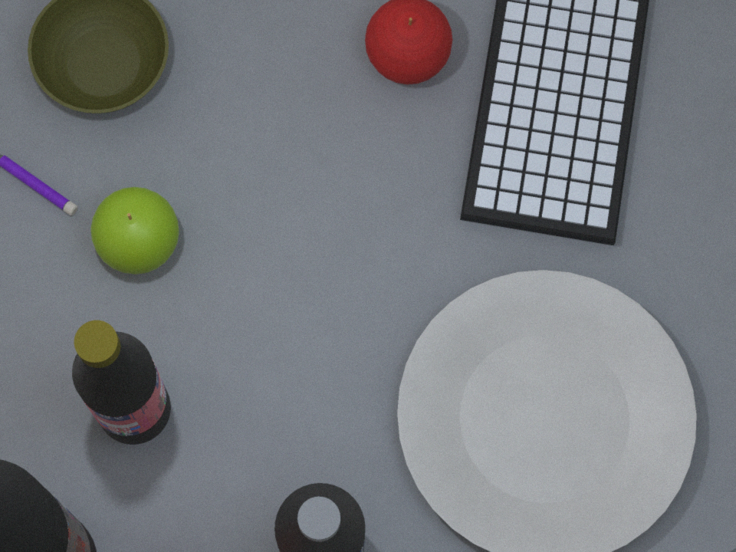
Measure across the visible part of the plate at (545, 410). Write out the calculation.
Real size ≈ 23.9 cm
Edges: (397, 410), (695, 410)
Size in the image = 695 − 397 = 298 px
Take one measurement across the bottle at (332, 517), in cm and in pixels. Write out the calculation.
Real size ≈ 6.3 cm
Edges: (276, 517), (363, 517)
Size in the image = 363 − 276 = 87 px
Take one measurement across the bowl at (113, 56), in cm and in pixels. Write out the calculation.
Real size ≈ 11.6 cm
Edges: (28, 56), (167, 56)
Size in the image = 167 − 28 = 139 px
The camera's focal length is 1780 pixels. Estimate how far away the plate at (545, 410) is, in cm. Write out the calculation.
Depth = focal length × real size / size in the image = 1780 × 23.9 / 298 = 142.8 cm
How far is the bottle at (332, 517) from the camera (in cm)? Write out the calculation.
Depth = focal length × real size / size in the image = 1780 × 6.3 / 87 = 128.9 cm
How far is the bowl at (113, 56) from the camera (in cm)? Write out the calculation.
Depth = focal length × real size / size in the image = 1780 × 11.6 / 139 = 148.5 cm
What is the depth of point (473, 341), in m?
1.46
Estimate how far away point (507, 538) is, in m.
1.40
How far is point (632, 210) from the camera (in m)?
1.50
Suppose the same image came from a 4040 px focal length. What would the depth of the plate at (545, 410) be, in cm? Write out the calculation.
Depth = focal length × real size / size in the image = 4040 × 23.9 / 298 = 324.0 cm
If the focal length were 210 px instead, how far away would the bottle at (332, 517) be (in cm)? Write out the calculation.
Depth = focal length × real size / size in the image = 210 × 6.3 / 87 = 15.2 cm
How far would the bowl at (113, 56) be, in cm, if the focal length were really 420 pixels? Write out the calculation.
Depth = focal length × real size / size in the image = 420 × 11.6 / 139 = 35.1 cm
